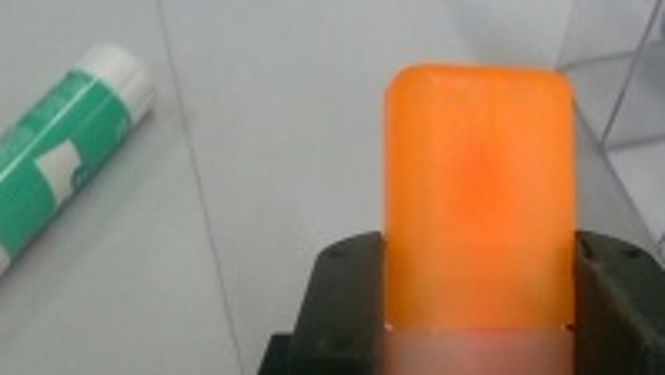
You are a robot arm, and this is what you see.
Estimate the depth separation of the spot at pixel x=145, y=313 relative to the spot at pixel x=422, y=122. I need it in cm.

11.2 centimetres

What depth does the camera see the spot at pixel x=629, y=65 at in cm?

21.0 centimetres

Compute the depth of the spot at pixel x=71, y=249 in camera coordinates. I need it in cm.

22.1 centimetres

Find the distance between the spot at pixel x=65, y=363 and the spot at pixel x=629, y=65. I need it in cm.

17.9 centimetres

